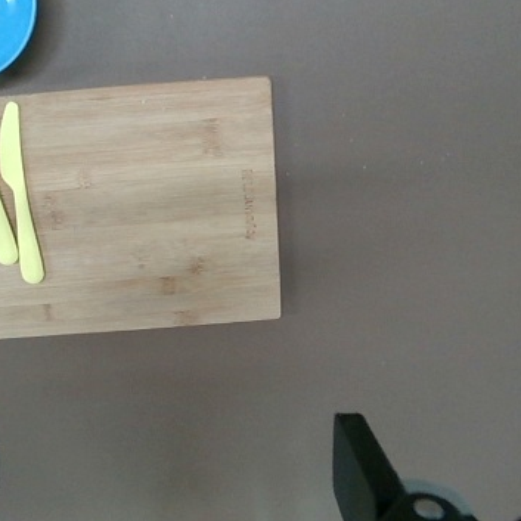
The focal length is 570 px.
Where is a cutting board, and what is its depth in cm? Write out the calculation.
Position in the image: (154, 177)
Edges: (98, 88), (115, 330)
Apparent size = sqrt((115 - 98)^2 + (330 - 88)^2) = 243 px
Actual size: about 23.7 cm
Depth = focal length * actual size / apparent size = 570 * 23.7 / 243 = 55.6 cm
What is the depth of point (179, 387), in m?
0.602
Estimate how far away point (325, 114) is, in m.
0.538
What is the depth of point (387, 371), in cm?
60.3
